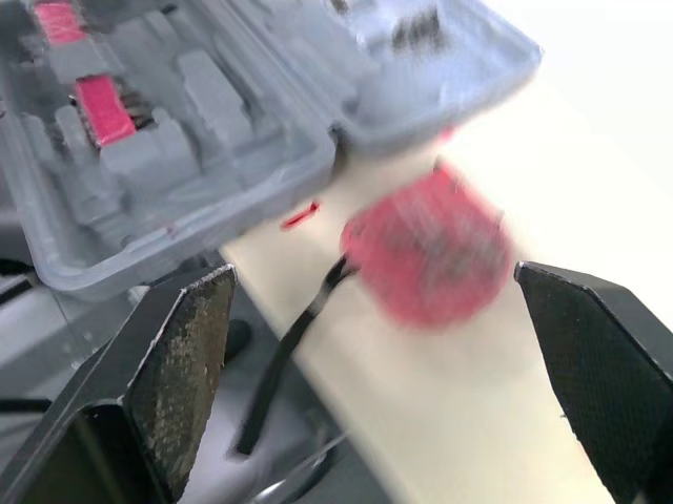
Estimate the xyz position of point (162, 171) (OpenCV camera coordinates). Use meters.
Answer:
(-0.073, -0.033, 0.174)

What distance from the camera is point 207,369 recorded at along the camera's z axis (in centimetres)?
7.8

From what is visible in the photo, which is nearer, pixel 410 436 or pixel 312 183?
pixel 410 436

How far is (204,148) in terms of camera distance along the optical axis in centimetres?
18.4

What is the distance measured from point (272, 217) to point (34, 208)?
0.087 m

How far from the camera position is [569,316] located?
7.8 cm

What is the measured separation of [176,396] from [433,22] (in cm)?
22.9

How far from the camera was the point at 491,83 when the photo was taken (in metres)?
0.197

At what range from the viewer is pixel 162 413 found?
0.202ft

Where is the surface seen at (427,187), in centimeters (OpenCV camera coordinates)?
(3.7, -2.6, 16.7)

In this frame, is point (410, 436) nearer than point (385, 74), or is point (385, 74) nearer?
point (410, 436)

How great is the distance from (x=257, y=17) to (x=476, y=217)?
156mm

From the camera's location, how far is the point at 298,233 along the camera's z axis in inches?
6.64

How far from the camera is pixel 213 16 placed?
8.83 inches

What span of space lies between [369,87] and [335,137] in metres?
0.036

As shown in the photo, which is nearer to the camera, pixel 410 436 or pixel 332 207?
pixel 410 436

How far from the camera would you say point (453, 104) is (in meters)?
0.187

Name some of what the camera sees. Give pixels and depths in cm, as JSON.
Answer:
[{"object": "tape measure", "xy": [426, 253], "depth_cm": 15.4}]
